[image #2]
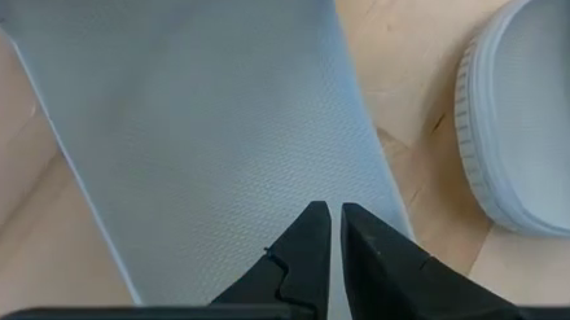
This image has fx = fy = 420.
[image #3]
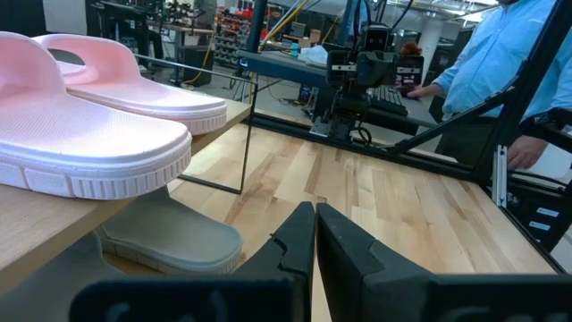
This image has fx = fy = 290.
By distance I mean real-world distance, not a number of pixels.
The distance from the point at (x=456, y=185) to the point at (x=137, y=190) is 0.695 m.
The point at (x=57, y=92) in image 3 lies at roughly 0.230 m from the camera.
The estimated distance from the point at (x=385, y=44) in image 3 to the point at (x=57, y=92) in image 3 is 0.513 m.
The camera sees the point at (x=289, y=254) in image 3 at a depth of 0.065 m.
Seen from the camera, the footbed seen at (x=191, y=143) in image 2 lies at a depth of 0.165 m.
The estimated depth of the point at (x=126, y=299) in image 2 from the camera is 0.170 m.
